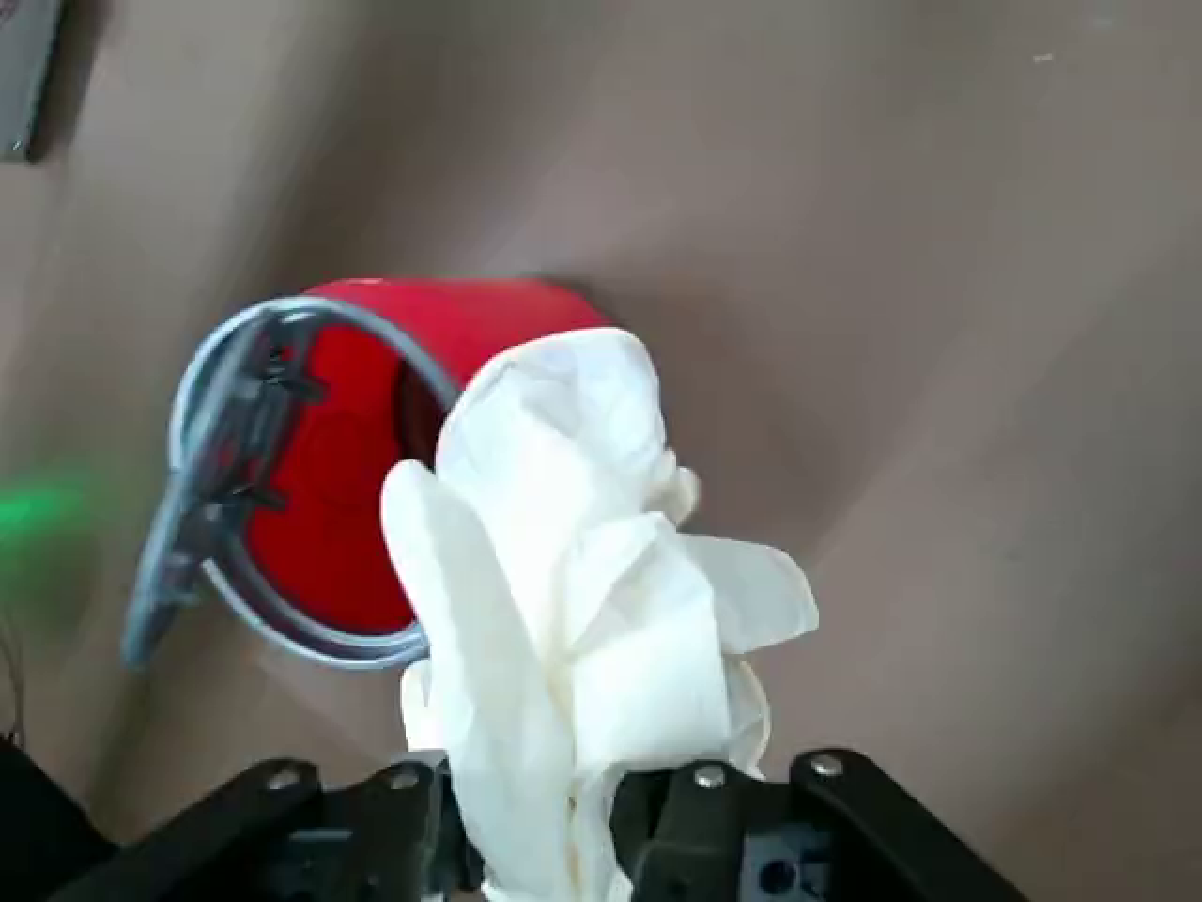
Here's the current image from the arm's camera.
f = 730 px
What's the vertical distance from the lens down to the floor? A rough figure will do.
around 448 millimeters

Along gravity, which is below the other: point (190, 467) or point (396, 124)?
point (396, 124)

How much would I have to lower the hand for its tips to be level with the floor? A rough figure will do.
around 319 millimeters

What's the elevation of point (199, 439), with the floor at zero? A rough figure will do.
around 225 millimeters

